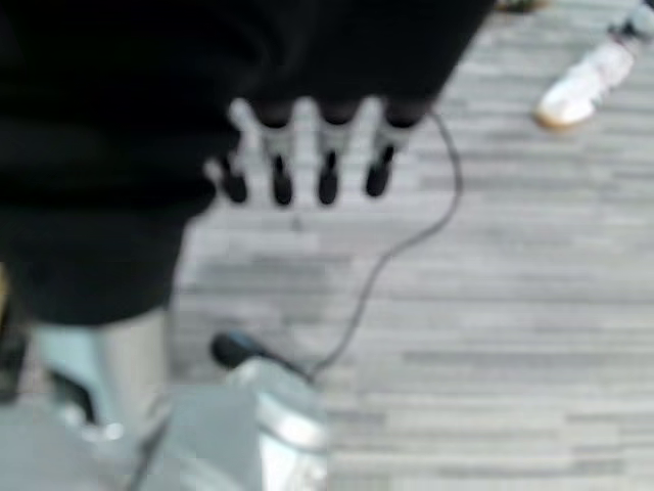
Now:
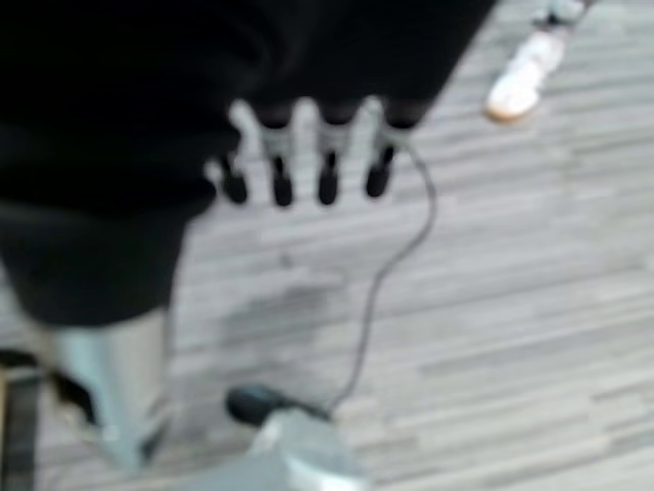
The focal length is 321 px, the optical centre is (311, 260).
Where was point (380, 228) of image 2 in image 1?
[398, 211]
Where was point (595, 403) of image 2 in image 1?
[570, 425]
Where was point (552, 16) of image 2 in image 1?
[629, 26]
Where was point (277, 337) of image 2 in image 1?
[274, 293]
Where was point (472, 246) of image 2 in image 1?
[486, 247]
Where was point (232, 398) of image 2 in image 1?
[217, 342]
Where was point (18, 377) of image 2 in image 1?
hidden
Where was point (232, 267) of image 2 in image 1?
[245, 219]
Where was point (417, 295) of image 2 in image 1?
[419, 283]
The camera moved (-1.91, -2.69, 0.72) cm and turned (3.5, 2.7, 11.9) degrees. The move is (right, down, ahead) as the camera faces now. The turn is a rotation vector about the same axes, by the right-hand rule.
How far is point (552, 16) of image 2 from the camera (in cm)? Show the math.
Match in image 1: (629, 26)
Lens distortion: too large to triangulate
Depth ~ 79.9 cm
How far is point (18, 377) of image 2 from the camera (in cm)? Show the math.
Match in image 1: hidden, so can't triangulate
Depth ~ 60.8 cm
